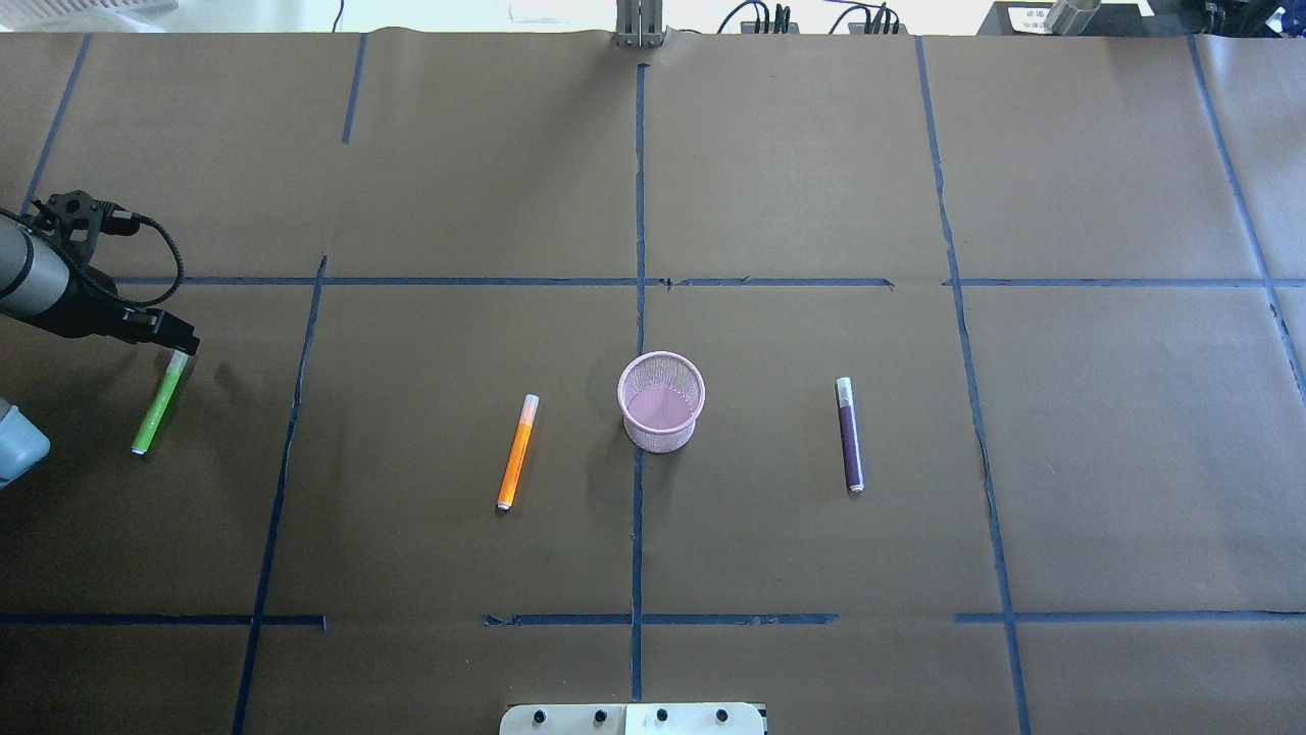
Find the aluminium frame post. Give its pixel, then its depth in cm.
(640, 22), 98.8 cm
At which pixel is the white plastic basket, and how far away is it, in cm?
(41, 9), 112.9 cm
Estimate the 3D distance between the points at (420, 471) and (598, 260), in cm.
33.4
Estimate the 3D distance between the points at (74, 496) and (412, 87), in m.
0.653
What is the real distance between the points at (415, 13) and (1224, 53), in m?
1.243
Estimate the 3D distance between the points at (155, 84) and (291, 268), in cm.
37.3
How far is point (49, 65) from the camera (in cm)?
101.6
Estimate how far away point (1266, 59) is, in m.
1.032
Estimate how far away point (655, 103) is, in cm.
99.3
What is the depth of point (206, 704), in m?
0.719
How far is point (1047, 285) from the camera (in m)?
0.900
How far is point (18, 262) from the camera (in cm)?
61.7
